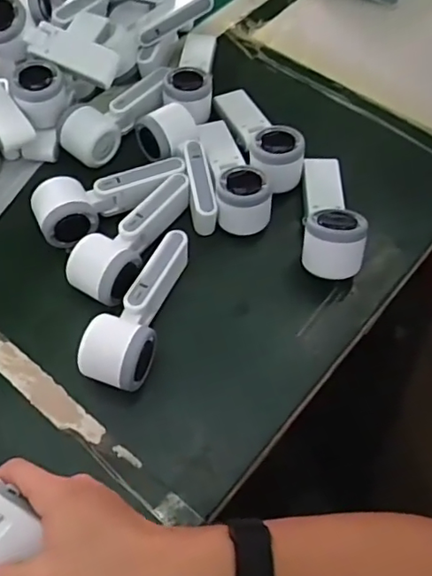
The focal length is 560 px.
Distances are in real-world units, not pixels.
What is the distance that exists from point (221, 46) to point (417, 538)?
622 mm

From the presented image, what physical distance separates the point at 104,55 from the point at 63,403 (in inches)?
15.19

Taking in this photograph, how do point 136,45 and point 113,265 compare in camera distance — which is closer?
point 113,265

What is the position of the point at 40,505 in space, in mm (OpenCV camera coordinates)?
(-111, 137, 350)

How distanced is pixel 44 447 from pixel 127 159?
0.342 m

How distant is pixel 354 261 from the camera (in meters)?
0.560

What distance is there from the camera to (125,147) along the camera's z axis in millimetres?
655

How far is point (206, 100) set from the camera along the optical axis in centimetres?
67.8

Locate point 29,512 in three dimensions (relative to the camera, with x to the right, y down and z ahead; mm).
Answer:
(-118, 142, 350)

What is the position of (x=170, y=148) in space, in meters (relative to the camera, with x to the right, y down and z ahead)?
(-0.052, -0.155, 0.621)

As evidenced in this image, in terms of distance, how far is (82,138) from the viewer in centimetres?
61.5

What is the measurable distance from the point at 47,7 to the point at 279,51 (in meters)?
0.308

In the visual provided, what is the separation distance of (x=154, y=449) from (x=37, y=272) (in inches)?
12.18

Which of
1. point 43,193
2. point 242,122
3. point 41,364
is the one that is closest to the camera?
point 41,364

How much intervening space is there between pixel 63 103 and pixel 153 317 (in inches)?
11.41

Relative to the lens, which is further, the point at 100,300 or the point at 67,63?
the point at 67,63

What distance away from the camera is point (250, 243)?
611mm

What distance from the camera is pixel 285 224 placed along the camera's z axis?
24.27 inches

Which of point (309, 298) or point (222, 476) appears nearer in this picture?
point (222, 476)

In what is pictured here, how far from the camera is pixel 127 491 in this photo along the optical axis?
1.526 ft

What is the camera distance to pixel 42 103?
61.9 cm

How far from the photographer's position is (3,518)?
35.0 cm

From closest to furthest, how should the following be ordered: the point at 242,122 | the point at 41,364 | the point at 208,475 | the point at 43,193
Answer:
1. the point at 208,475
2. the point at 41,364
3. the point at 43,193
4. the point at 242,122
